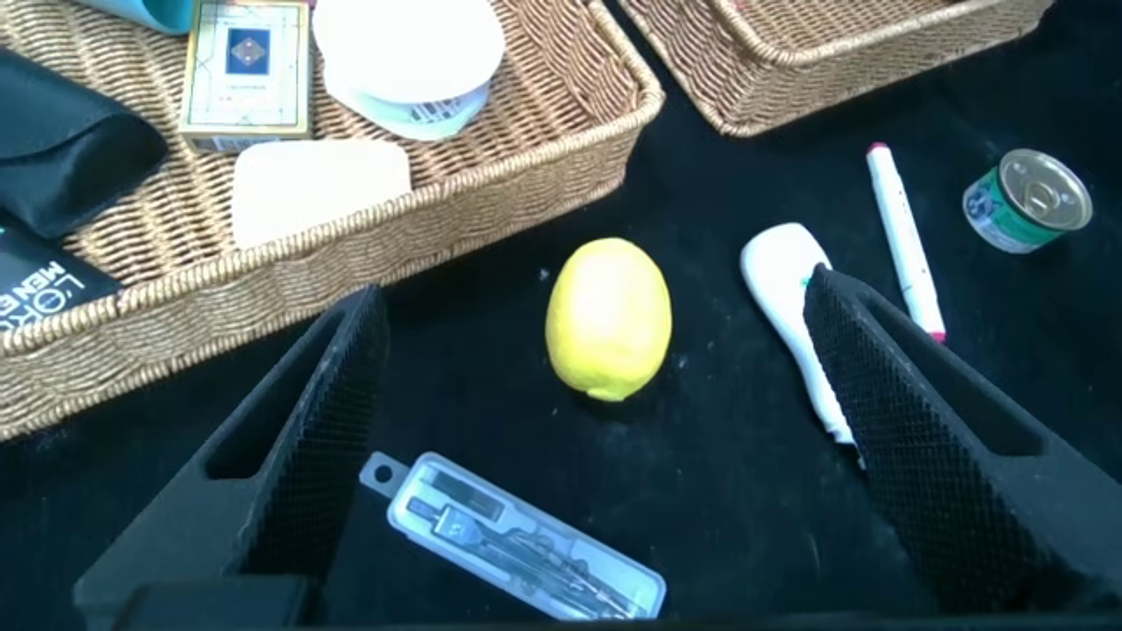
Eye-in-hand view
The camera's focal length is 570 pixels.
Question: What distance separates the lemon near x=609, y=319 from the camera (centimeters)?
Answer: 25.6 centimeters from the camera.

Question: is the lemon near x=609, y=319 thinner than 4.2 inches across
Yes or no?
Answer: yes

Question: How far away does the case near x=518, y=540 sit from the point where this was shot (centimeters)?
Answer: The camera is 25.0 centimeters from the case near x=518, y=540.

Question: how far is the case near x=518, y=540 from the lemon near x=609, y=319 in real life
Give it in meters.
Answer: approx 0.106 meters

